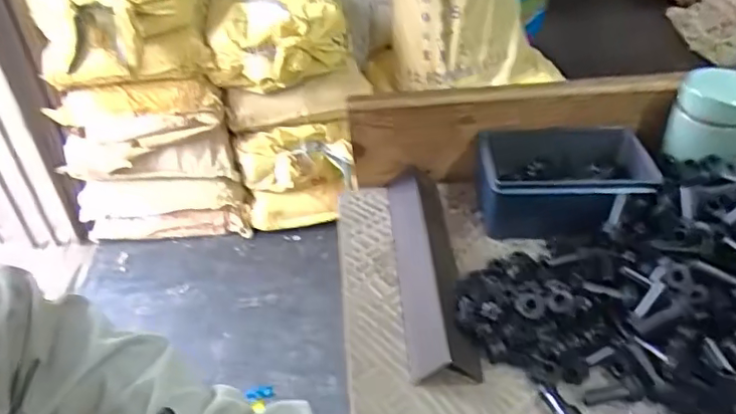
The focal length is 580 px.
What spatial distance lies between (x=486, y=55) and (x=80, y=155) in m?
1.29

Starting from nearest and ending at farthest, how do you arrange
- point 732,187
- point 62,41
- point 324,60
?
1. point 732,187
2. point 62,41
3. point 324,60

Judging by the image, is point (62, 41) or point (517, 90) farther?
point (62, 41)

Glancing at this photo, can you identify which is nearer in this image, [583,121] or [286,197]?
[583,121]

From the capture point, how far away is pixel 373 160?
59.7 centimetres

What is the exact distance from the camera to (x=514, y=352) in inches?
16.46

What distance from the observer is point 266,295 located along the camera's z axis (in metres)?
1.71

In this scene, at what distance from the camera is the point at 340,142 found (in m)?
1.82

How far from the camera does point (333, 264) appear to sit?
1854 millimetres

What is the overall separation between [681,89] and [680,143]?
0.161 feet

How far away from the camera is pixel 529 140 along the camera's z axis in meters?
0.58

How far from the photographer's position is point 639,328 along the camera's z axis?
411 millimetres

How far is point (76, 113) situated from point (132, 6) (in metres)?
0.39

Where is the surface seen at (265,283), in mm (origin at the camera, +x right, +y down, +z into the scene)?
(-306, 230, 1745)

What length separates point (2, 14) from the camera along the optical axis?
151.7 cm

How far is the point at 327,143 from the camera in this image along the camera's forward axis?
181.9cm

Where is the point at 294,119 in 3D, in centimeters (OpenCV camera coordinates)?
(-22.7, -27.0, 179.0)

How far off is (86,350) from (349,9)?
213.6 centimetres

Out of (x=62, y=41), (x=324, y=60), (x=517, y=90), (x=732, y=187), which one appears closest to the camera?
(x=732, y=187)

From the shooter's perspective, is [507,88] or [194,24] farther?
[194,24]

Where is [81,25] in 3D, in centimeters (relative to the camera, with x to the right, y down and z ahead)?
(-76.4, -48.5, 155.6)

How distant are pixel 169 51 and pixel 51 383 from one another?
5.118 ft

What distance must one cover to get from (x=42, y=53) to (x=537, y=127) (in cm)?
152.0
